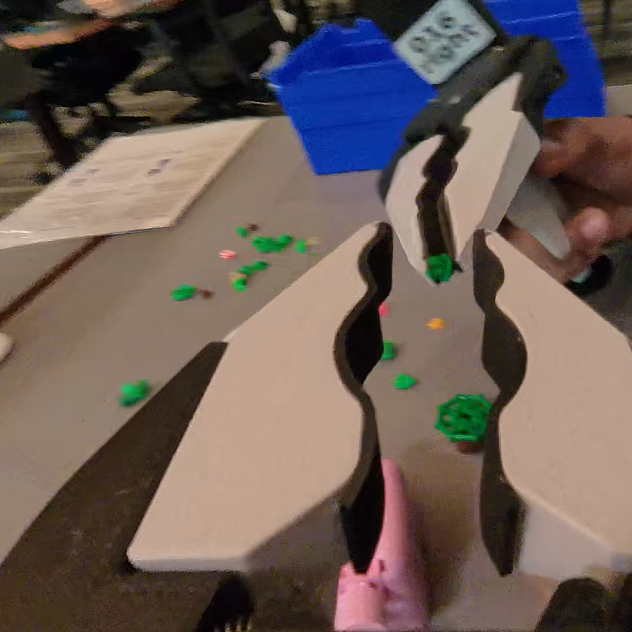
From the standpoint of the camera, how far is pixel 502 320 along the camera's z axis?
0.099m

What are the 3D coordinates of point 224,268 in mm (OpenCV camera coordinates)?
(-66, -39, 478)

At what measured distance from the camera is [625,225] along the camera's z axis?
27.0 cm

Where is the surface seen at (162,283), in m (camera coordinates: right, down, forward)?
(-0.113, -0.027, 0.486)

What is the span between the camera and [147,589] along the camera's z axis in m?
0.068

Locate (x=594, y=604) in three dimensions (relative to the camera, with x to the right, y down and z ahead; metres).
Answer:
(0.029, 0.030, 0.055)

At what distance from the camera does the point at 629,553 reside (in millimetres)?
59

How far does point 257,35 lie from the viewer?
233.0 cm

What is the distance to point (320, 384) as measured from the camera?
90mm

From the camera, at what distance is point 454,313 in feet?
1.146

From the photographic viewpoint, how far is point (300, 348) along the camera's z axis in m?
0.097

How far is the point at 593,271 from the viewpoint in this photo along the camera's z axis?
0.286 m
